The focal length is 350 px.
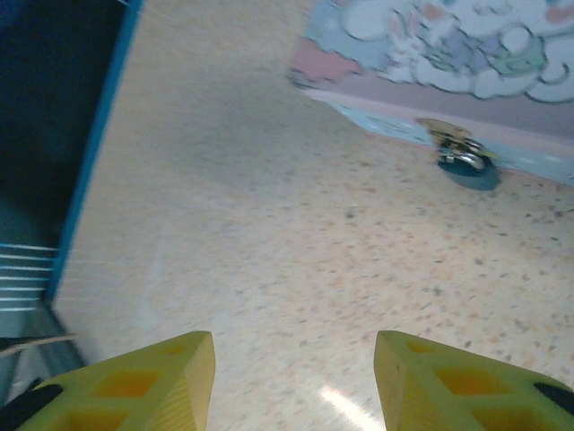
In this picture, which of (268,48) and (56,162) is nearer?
(268,48)

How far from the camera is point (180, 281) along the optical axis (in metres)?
0.341

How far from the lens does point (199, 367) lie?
0.082 meters

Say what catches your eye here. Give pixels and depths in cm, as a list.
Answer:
- padlock [466, 163]: 16.2 cm

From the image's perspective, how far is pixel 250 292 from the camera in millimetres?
279

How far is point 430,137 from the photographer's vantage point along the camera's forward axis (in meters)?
0.167

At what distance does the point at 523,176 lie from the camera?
172mm

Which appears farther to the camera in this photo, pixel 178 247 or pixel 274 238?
pixel 178 247

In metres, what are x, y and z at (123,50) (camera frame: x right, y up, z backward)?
(-0.265, 0.271, -0.559)

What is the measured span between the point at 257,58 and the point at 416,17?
0.686 ft

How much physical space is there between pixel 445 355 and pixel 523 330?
120 mm

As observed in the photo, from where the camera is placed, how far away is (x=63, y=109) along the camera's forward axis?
564 millimetres

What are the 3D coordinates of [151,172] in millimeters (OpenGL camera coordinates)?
(-163, 55, -416)

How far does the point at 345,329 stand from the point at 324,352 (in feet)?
0.075

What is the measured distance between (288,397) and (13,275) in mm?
568

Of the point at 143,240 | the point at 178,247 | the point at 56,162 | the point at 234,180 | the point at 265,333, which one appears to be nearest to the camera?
the point at 265,333

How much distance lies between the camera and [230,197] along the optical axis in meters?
0.314

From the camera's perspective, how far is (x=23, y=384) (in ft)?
1.901
